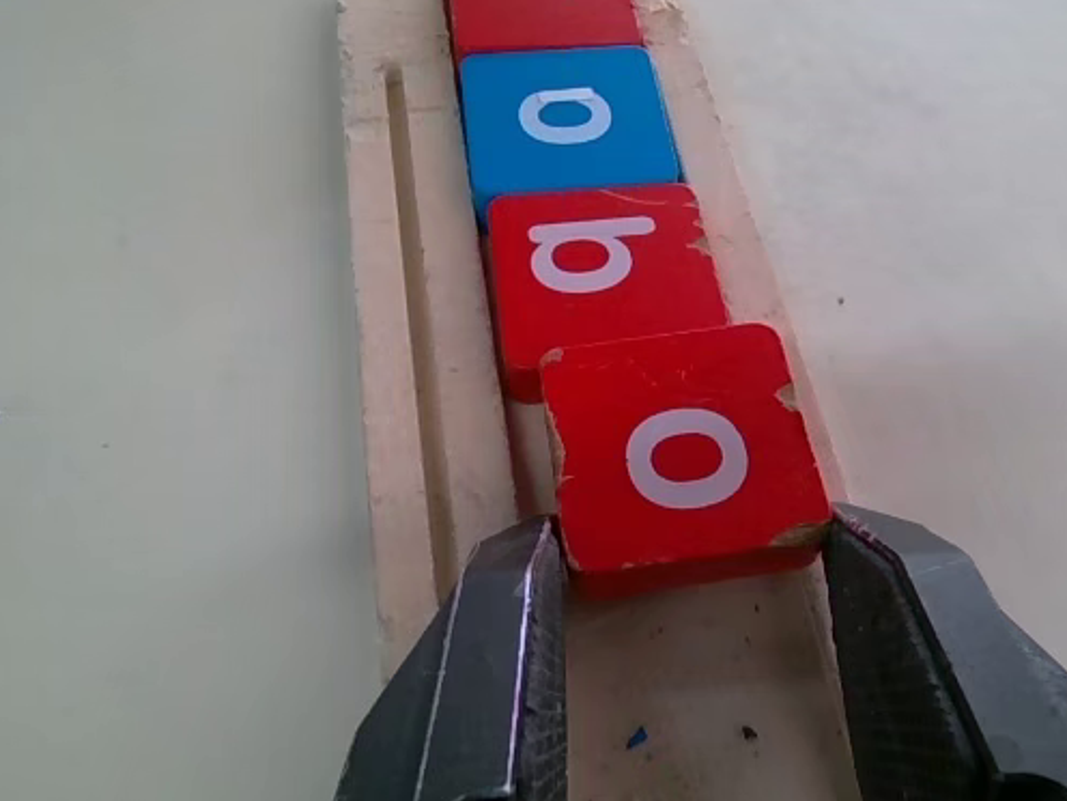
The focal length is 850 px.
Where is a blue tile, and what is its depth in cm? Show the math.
Location: (575, 117)
Opposite edges: (467, 138), (661, 102)
Apparent span = sqrt((661 - 467)^2 + (138 - 102)^2) = 197 px
Real span: about 3.1 cm
Distance from the camera = focal length * real span / apparent span = 850 * 3.1 / 197 = 13.4 cm
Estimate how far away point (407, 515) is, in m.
0.10
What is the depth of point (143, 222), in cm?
12.8
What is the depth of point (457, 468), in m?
0.11
